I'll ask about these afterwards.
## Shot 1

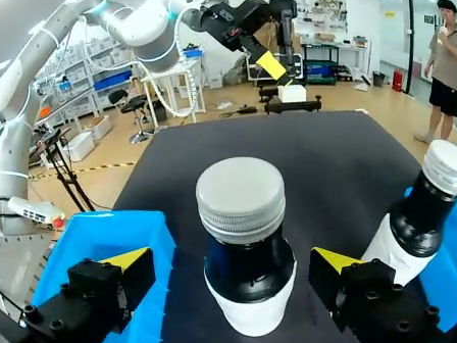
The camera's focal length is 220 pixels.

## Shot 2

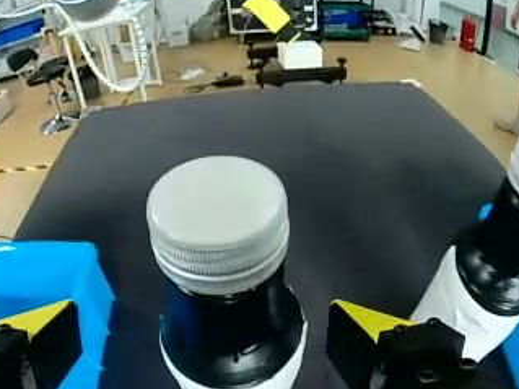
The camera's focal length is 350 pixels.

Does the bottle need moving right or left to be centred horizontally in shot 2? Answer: Left.
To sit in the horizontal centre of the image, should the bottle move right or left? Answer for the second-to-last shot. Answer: Left.
